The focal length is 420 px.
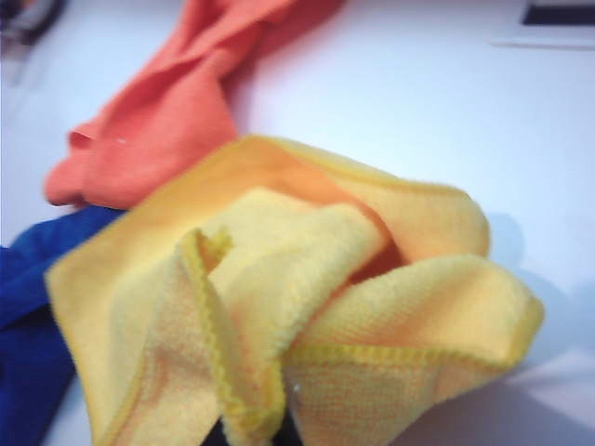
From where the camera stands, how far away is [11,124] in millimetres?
498

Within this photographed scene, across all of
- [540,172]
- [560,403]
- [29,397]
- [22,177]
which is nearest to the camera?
[560,403]

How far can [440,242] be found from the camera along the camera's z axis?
0.148m

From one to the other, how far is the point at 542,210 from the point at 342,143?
4.58 inches

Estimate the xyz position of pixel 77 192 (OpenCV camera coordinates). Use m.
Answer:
(-0.181, -0.023, 0.341)

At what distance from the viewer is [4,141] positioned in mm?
489

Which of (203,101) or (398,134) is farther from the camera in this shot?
(203,101)

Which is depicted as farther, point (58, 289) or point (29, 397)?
point (29, 397)

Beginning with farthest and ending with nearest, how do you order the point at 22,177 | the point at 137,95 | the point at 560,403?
the point at 22,177, the point at 137,95, the point at 560,403

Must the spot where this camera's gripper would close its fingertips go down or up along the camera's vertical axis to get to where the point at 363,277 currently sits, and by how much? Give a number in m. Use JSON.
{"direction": "up", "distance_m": 0.018}

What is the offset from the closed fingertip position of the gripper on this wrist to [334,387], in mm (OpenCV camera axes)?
(17, 5, 11)

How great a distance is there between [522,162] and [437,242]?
3.53 inches

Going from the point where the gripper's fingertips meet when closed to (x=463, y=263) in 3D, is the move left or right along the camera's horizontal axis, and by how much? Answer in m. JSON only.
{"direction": "right", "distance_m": 0.060}

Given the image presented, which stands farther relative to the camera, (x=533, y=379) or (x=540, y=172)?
(x=540, y=172)

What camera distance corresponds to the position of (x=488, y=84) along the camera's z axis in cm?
23.0

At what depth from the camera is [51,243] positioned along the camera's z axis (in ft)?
1.079

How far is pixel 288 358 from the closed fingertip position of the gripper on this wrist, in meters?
0.010

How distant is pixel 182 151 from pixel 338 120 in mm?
110

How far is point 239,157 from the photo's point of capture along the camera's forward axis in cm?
21.0

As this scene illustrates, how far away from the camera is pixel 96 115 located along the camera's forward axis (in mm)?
381

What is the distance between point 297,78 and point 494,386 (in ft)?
0.748

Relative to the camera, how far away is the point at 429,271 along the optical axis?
0.131 meters

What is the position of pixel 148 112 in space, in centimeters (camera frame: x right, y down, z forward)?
(-12.0, -8.4, 32.8)

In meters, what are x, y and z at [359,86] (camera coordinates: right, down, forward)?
(0.036, -0.087, 0.272)

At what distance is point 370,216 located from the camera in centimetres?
15.0

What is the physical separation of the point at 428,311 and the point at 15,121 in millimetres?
545
